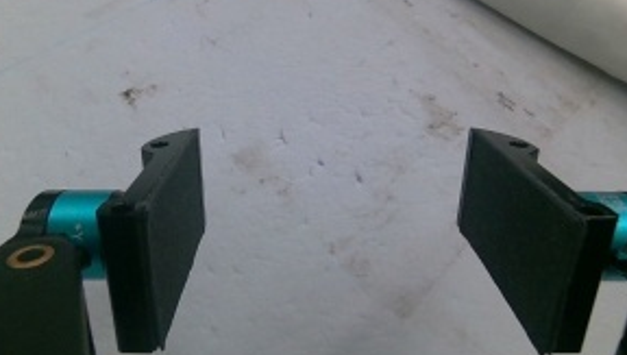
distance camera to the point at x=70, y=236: 0.079 meters
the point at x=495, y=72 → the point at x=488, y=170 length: 0.115 meters
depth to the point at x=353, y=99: 0.182 meters
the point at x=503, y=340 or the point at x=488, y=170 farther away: the point at x=503, y=340
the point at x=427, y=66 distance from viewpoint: 0.197 meters
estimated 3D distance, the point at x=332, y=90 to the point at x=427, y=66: 0.044 meters
